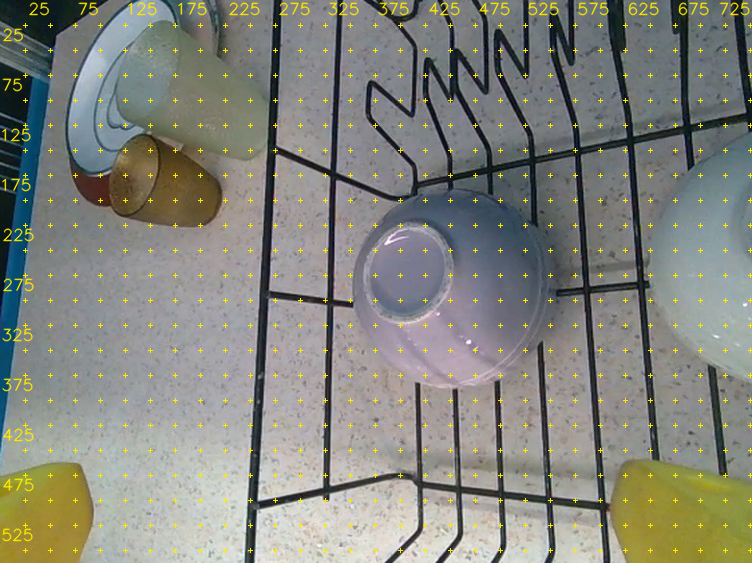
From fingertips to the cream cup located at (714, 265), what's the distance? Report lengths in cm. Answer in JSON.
{"result_cm": 18.0}
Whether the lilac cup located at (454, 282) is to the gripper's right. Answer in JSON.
{"result": true}
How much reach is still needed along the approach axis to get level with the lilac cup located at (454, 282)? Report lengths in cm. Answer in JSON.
{"result_cm": 15.7}
